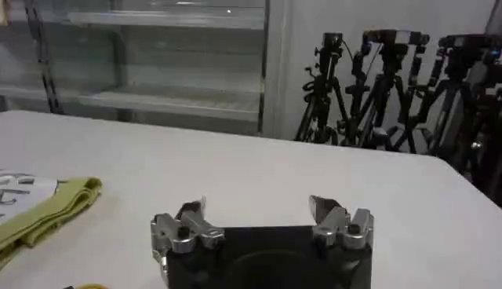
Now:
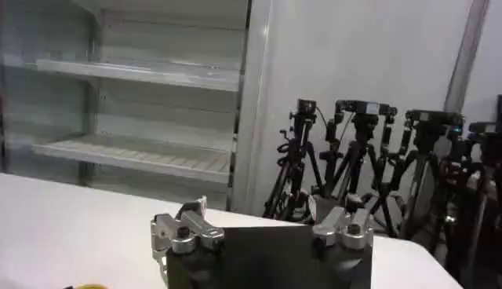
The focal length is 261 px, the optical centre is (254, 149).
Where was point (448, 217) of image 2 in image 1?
[474, 144]
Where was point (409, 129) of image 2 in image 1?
[442, 58]
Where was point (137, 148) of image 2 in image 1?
[169, 95]
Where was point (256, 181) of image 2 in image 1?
[282, 121]
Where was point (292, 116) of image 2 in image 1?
[317, 52]
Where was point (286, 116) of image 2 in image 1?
[312, 52]
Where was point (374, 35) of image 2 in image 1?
out of view
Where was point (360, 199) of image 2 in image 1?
[385, 132]
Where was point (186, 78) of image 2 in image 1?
[210, 20]
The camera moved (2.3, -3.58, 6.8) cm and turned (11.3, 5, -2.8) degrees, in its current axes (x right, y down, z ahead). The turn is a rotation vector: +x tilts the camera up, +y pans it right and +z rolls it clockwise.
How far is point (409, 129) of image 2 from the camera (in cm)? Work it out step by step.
In image 1: (442, 58)
Lens distortion: small
With the camera's turn undone = (442, 58) rotated by (-11.3, -5, 2.8) degrees = (405, 124)
Disparity in y = 124 - 129 = -5 px, too small to triangulate
Depth ≈ 124.5 cm
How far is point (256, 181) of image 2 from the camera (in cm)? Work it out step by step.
In image 1: (282, 121)
Lens distortion: small
With the camera's turn undone = (282, 121) rotated by (-11.3, -5, 2.8) degrees = (259, 174)
Disparity in y = 174 - 181 = -7 px, too small to triangulate
Depth ≈ 153.3 cm
